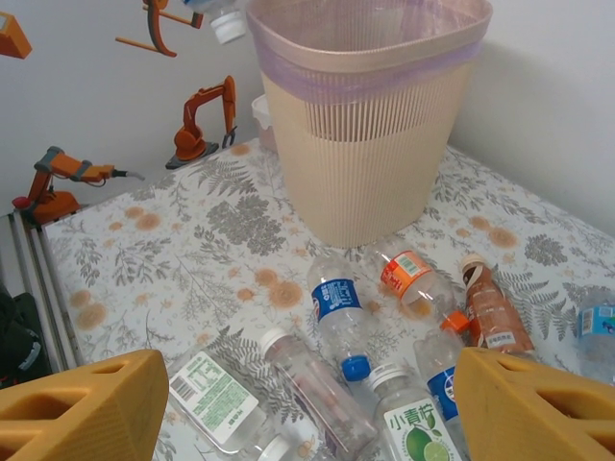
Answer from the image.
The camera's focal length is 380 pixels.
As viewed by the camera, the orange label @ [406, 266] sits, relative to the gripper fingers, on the right.
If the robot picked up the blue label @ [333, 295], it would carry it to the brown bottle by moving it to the right in the frame.
